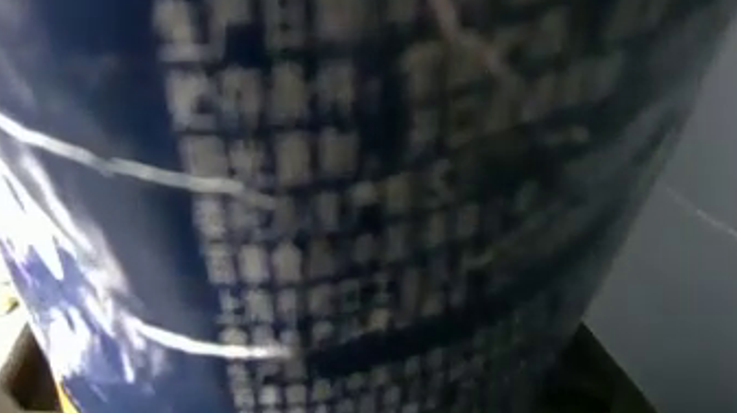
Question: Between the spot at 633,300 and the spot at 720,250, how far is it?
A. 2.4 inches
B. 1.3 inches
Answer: B.

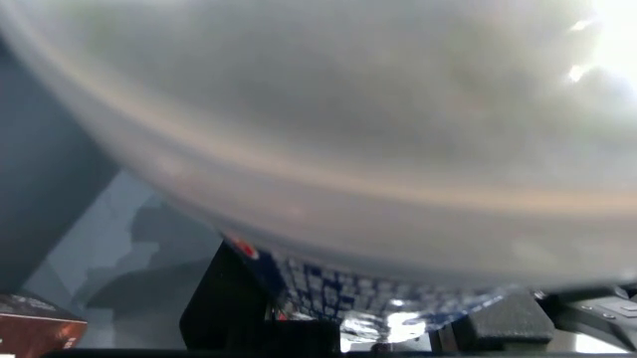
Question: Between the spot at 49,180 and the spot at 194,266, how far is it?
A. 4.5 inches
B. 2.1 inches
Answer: A.

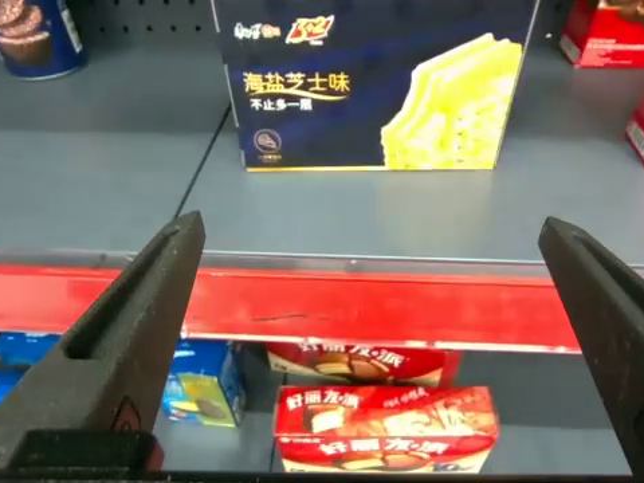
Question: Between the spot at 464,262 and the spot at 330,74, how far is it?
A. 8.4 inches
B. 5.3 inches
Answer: B.

